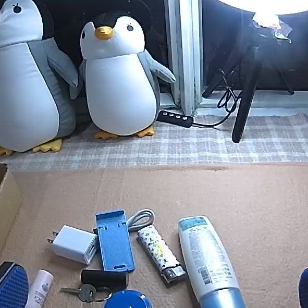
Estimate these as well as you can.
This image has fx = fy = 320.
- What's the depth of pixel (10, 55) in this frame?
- approximately 46.6 cm
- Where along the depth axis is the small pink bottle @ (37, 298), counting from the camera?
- approximately 30.4 cm
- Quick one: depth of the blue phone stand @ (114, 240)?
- approximately 36.4 cm
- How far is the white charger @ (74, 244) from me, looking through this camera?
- approximately 35.4 cm
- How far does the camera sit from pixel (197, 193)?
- approximately 43.6 cm
